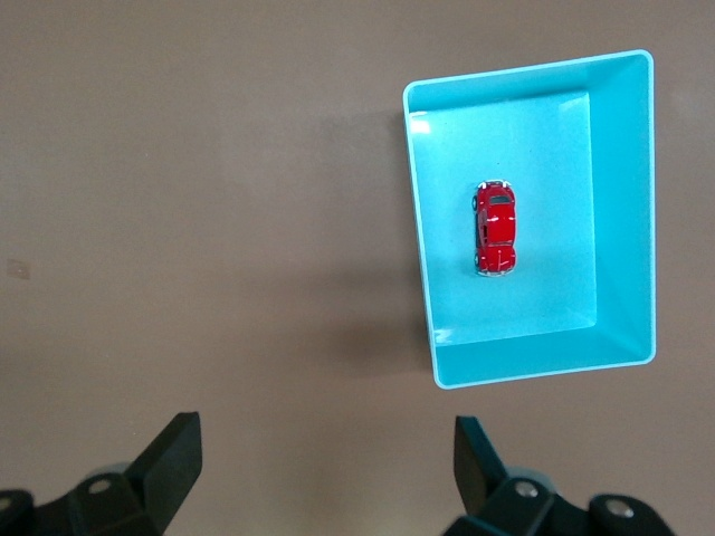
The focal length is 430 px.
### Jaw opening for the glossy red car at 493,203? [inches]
1.8 in

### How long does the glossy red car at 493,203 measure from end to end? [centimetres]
11.1 cm

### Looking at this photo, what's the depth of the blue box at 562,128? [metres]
0.512 m

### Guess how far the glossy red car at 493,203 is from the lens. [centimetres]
49.3 cm

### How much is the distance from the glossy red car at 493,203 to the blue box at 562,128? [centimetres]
13.0 cm

